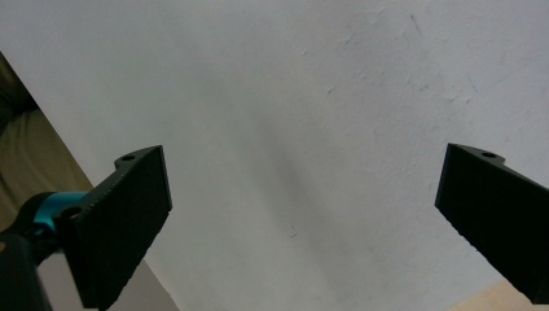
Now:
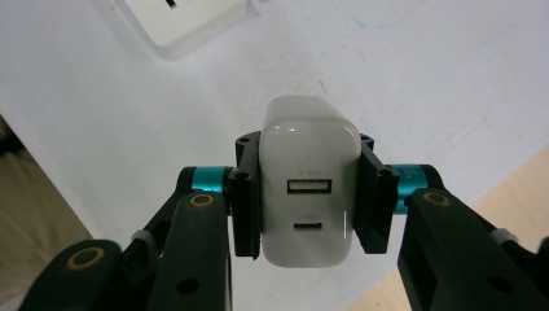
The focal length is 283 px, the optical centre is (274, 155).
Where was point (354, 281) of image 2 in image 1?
[430, 294]
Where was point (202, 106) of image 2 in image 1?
[242, 48]
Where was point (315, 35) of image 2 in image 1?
out of view
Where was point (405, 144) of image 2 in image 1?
[533, 113]
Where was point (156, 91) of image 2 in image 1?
[182, 25]
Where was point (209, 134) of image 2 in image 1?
[250, 86]
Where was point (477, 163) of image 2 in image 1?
out of view
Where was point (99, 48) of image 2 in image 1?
out of view
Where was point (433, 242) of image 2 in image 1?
on the gripper
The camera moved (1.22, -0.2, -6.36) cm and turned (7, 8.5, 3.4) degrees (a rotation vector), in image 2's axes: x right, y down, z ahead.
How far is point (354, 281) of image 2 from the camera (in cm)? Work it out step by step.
Match in image 1: (430, 294)
Lens distortion: small
Without the rotation = (430, 294) rotated by (-7, -8.5, -3.4) degrees = (396, 319)
Parallax in x = 396 - 354 = 42 px
Pixels from centre = 396 - 274 = 122 px
Depth = (focal length · move right - pixels from centre · move ahead) / parallax = (283 · 1.22 - 122 · (-6.36)) / 42 = (345.26 - (-775.92)) / 42 = 1121.18 / 42 = 26.7 cm
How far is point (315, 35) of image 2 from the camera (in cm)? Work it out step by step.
Match in image 1: out of view, so can't triangulate
Depth ≈ 26.2 cm
